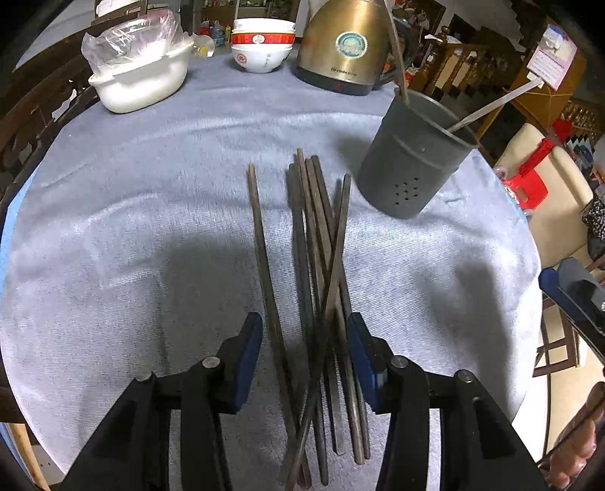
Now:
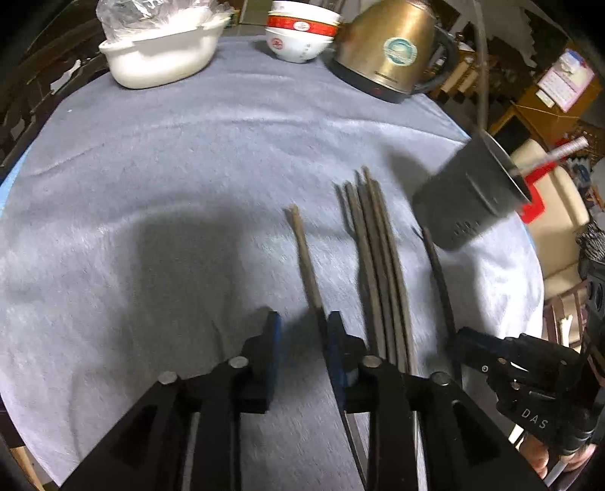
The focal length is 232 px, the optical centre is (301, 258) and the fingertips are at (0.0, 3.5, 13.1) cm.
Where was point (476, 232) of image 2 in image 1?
[422, 192]
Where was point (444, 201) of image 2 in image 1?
[383, 168]
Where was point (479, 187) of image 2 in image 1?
[404, 141]
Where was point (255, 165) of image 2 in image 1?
[207, 162]
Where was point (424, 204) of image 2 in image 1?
[365, 175]
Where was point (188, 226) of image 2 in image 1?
[148, 210]
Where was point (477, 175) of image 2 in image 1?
[404, 133]
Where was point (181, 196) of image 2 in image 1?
[147, 190]
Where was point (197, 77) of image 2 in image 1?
[173, 98]
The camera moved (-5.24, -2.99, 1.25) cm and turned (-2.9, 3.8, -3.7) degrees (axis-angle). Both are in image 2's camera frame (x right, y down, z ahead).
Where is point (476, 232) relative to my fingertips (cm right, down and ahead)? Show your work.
Match in image 1: (422, 192)
Lens distortion: too large to triangulate
Depth ≈ 14.5 cm
Right of the camera ≈ 14.0 cm
Down from the camera ≈ -2.1 cm
Offset = (right, down, depth) - fingertips = (14.0, -2.1, 14.5) - (0.0, 3.5, 13.1) = (14.0, -5.6, 1.4) cm
Between the fingers? no
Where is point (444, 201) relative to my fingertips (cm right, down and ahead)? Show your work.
Match in image 1: (383, 168)
Lens distortion: too large to triangulate
Depth ≈ 16.1 cm
Right of the camera ≈ 11.8 cm
Down from the camera ≈ -4.7 cm
Offset = (right, down, depth) - fingertips = (11.8, -4.7, 16.1) - (0.0, 3.5, 13.1) = (11.8, -8.2, 3.0) cm
Between the fingers? no
